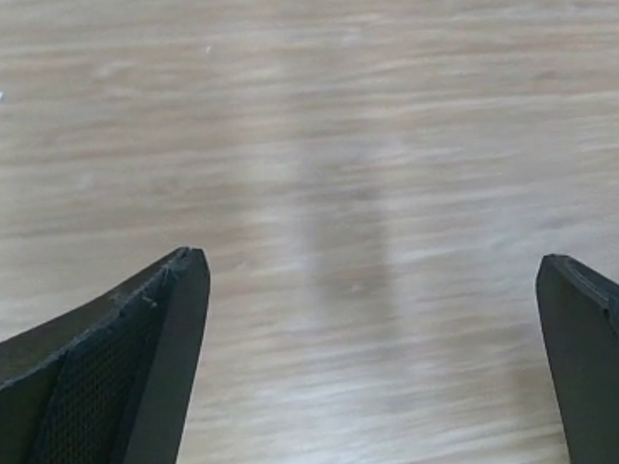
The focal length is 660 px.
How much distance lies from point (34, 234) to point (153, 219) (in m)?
0.045

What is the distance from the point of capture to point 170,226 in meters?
0.276

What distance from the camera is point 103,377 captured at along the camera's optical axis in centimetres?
9.9

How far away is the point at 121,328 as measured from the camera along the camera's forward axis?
0.106 meters

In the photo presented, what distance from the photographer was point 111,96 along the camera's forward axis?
0.902 feet

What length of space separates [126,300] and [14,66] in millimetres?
193

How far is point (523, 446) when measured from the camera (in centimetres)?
28.8

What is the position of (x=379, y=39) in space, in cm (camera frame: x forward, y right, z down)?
(28.6, 3.1, -8.5)

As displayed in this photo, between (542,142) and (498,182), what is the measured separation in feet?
0.095

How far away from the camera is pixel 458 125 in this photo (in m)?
0.288

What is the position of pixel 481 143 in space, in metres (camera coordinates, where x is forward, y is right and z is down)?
(0.289, 0.078, -0.040)

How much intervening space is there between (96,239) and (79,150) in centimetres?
3.6

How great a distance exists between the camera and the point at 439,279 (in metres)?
0.286

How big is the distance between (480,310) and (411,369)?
0.130 feet

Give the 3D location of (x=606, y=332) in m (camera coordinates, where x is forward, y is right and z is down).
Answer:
(0.103, 0.048, 0.016)

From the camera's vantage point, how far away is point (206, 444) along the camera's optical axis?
0.904ft

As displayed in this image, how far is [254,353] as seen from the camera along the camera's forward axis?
278 mm

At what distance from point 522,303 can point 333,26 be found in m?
0.148
